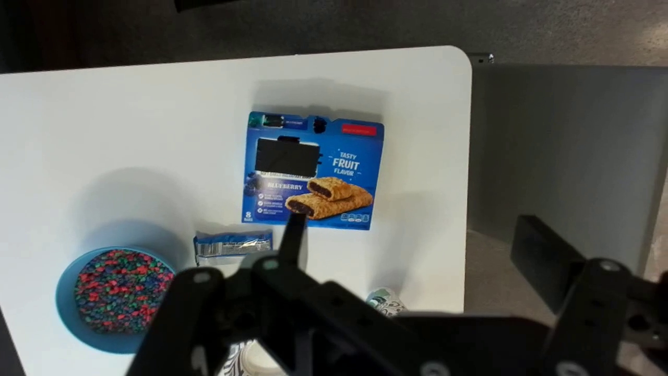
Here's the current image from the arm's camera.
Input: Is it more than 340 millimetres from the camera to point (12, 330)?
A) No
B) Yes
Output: B) Yes
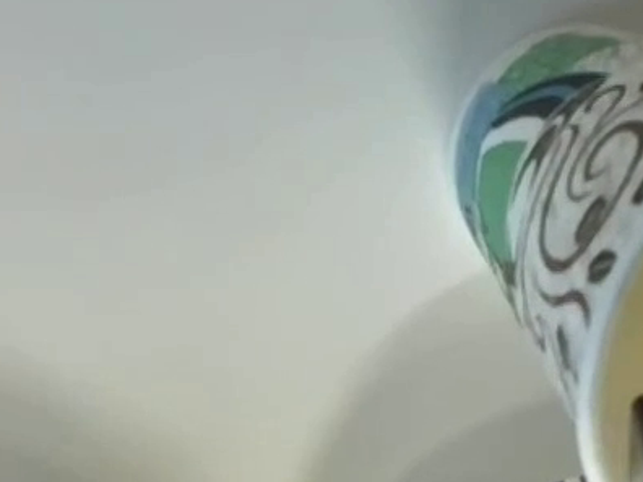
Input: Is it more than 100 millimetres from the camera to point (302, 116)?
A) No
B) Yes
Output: B) Yes
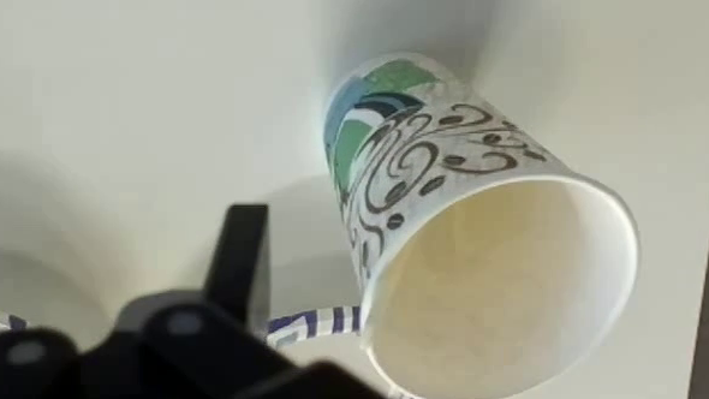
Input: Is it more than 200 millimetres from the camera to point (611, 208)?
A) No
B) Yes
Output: B) Yes
